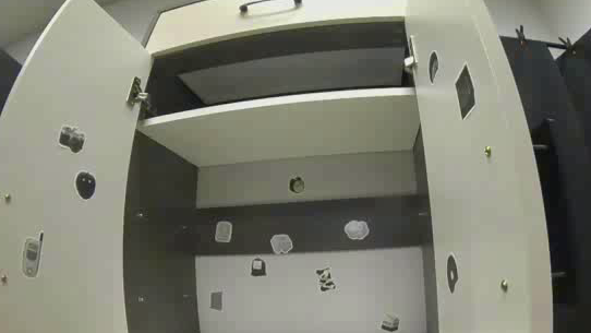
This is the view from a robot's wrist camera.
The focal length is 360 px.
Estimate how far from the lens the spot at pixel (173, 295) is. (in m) Approximately 0.635 m
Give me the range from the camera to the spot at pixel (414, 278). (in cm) Approximately 64.4 cm
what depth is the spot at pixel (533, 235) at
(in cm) Approximately 15.3 cm
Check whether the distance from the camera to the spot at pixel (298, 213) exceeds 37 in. No
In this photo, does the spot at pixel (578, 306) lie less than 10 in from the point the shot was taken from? No
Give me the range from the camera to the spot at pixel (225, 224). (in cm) Approximately 77.1 cm
